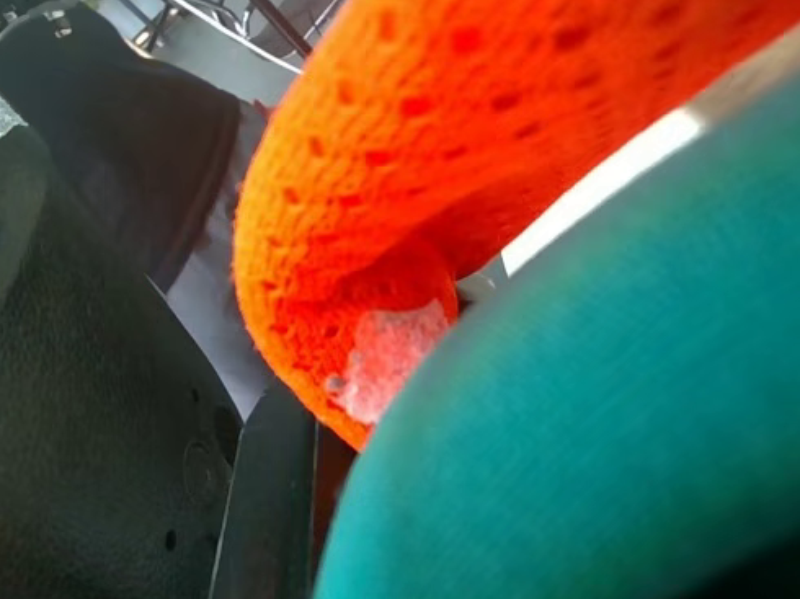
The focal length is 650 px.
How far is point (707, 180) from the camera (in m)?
0.05
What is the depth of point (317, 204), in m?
0.06
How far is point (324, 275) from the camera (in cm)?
6.8
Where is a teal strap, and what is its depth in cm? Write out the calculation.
Position in the image: (662, 408)
Edges: (548, 250), (742, 559)
Size in pixels = √((742 − 548)² + (559 − 250)²) = 365 px
Actual size ≈ 3.1 cm
Distance from the camera = focal length × actual size / size in pixels = 650 × 3.1 / 365 = 5.5 cm
